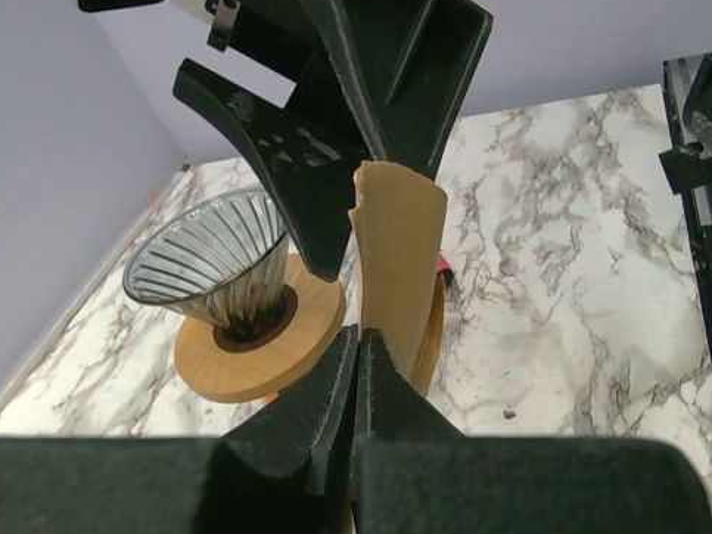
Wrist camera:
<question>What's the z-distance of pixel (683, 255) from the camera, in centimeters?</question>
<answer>roughly 47 centimeters</answer>
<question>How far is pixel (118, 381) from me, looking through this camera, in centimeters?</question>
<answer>roughly 62 centimeters</answer>
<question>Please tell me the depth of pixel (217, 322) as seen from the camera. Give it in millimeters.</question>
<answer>roughly 352 millimeters</answer>
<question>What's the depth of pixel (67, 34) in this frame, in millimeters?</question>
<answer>roughly 811 millimeters</answer>
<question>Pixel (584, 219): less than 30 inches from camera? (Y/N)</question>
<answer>Y</answer>
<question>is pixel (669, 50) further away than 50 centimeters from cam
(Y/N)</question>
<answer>Y</answer>
